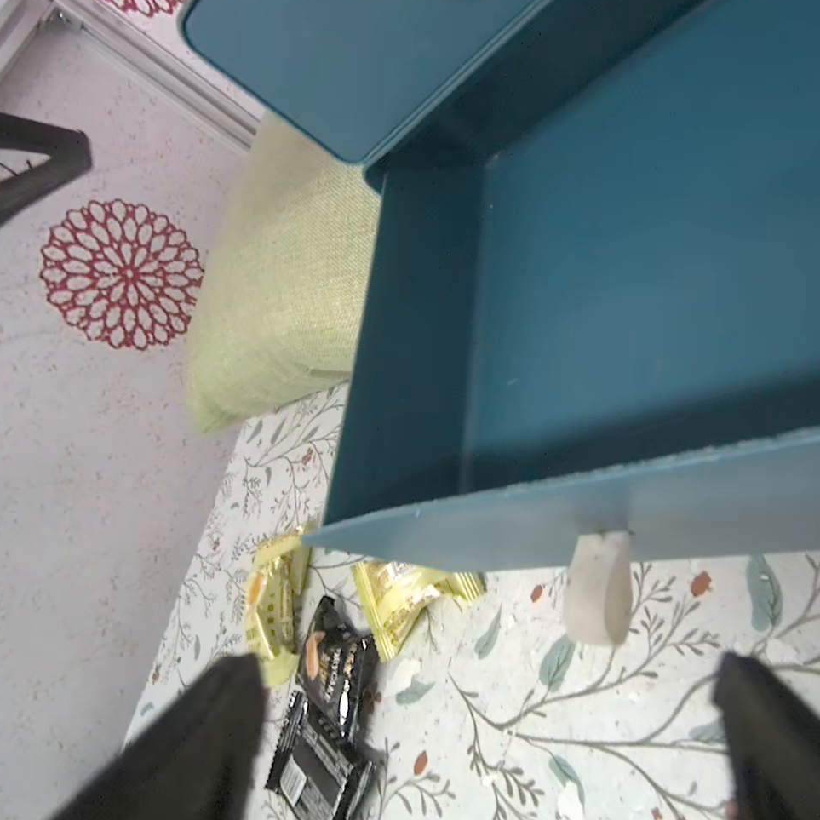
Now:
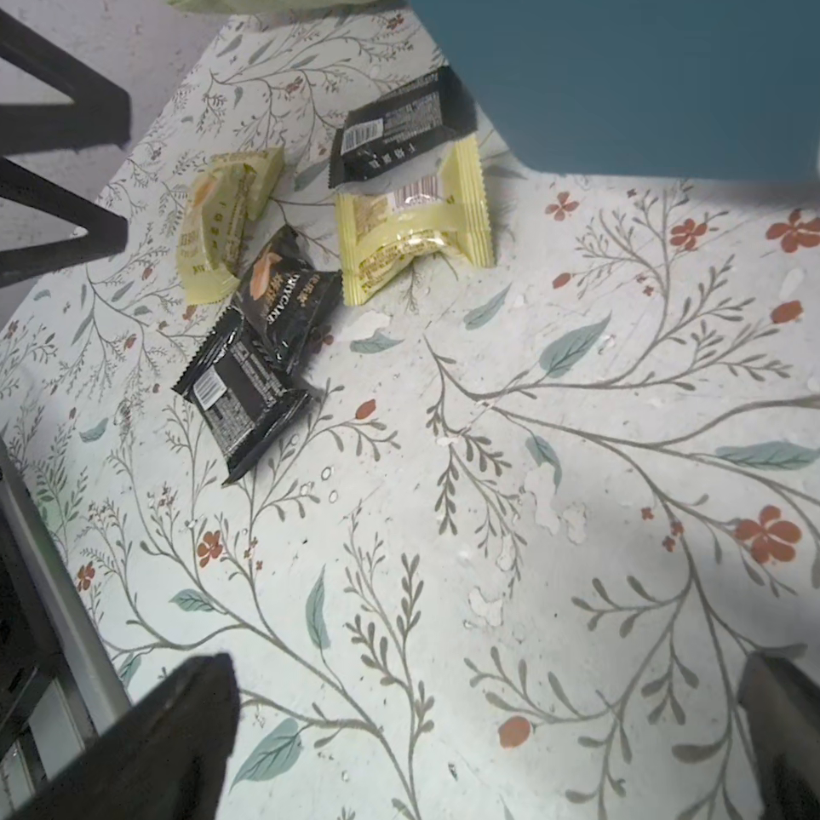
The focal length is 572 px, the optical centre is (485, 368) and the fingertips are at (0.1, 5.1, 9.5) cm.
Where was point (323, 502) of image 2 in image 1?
out of view
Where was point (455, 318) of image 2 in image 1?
[468, 649]
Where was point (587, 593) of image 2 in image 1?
out of view
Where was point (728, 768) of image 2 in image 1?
out of view
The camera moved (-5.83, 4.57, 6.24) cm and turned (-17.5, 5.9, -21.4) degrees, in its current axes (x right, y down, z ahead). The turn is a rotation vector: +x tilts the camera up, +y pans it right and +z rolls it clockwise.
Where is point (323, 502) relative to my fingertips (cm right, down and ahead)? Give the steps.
In image 1: out of view, so can't triangulate
Depth by eye ≈ 24.5 cm
Right of the camera ≈ -7.0 cm
Down from the camera ≈ 5.4 cm
From the fingertips = (right, down, depth) - fingertips = (-7.0, 5.4, 24.5) - (0.1, 5.1, 9.5) = (-7.1, 0.3, 15.0) cm
Would closing now pinch that exact spot? no
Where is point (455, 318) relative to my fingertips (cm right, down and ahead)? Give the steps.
In image 1: (468, 649)
Lens distortion: small, but non-square pixels can throw off triangulation
Depth by eye ≈ 25.3 cm
Right of the camera = (x - centre x) * depth / focal length = (455 - 485) * 25.3 / 572 = -1.3 cm
Down from the camera = (y - centre y) * depth / focal length = (318 - 368) * 25.3 / 572 = -2.2 cm
From the fingertips = (right, down, depth) - fingertips = (-1.3, -2.2, 25.3) - (0.1, 5.1, 9.5) = (-1.4, -7.3, 15.8) cm
Would closing now pinch that exact spot? no
